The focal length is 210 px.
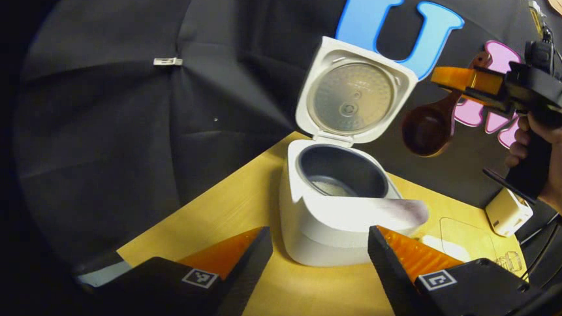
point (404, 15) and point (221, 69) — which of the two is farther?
point (221, 69)

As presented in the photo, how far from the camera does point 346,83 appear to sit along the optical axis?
38.7cm

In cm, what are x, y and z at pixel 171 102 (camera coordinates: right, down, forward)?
(-38.1, -19.7, 61.8)

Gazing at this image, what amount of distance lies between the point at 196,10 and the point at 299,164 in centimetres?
62.3

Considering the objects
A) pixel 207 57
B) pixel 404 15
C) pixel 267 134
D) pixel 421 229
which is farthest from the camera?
pixel 267 134

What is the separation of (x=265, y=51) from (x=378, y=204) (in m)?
0.592

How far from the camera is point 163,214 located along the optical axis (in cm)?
76.1

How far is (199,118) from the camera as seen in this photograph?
0.724 meters

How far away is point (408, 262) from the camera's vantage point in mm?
83

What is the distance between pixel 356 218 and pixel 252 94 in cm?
61.1

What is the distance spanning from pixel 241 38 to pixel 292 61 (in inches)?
8.25

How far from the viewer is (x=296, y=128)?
2.682 ft

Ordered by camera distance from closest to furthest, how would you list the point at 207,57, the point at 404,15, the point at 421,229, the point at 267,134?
1. the point at 404,15
2. the point at 421,229
3. the point at 207,57
4. the point at 267,134

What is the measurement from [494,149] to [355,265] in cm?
60.1

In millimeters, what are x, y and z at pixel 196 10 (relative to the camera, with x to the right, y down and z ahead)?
(-305, -504, 464)

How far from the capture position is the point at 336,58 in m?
0.343

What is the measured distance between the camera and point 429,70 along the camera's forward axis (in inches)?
15.51

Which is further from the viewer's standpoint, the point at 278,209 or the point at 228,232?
the point at 278,209

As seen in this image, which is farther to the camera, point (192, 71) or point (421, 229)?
point (192, 71)

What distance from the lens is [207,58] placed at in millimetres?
598

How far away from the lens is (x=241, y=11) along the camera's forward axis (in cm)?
51.6

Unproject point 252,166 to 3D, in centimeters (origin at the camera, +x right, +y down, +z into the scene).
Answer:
(-7.9, 2.7, 58.5)

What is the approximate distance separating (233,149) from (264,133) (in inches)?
6.06
